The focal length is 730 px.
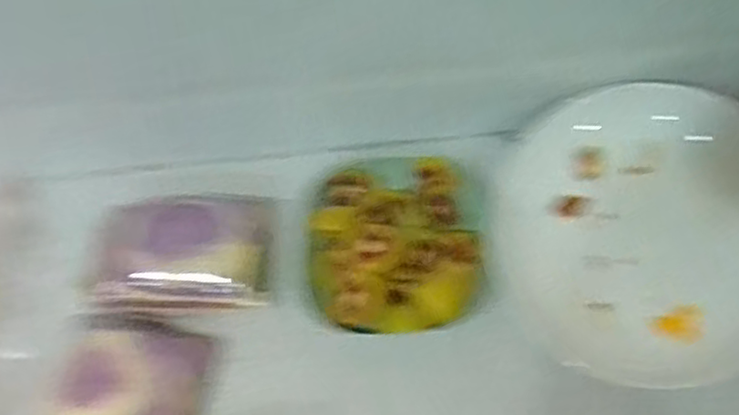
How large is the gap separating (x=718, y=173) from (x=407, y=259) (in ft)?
0.766

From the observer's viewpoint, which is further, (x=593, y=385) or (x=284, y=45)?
(x=284, y=45)

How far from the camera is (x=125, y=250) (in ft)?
1.787

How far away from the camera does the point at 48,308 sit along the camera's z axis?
582 millimetres

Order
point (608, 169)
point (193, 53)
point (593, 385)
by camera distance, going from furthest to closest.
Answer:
point (193, 53) → point (608, 169) → point (593, 385)

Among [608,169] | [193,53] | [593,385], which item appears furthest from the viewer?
[193,53]

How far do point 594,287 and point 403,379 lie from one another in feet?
0.501

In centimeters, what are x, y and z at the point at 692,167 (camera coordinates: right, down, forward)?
(23.6, -3.0, 51.7)

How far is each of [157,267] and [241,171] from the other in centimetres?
12.4

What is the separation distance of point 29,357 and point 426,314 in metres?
0.300

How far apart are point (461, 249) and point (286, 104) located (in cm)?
19.4

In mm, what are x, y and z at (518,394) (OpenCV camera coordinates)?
(104, 130, 504)

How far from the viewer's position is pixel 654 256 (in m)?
0.518

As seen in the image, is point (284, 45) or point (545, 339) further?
point (284, 45)

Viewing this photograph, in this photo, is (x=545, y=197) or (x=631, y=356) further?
(x=545, y=197)

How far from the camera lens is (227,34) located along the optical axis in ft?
1.918

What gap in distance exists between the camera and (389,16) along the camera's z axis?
21.59 inches

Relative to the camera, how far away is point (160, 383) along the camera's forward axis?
0.518 metres

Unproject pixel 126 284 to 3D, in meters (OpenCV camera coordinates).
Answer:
(-0.175, 0.055, 0.540)

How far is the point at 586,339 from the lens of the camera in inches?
19.81

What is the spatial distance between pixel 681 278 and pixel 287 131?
1.081 feet

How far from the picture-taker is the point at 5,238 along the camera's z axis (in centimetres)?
58.0

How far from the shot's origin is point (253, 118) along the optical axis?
2.010 feet
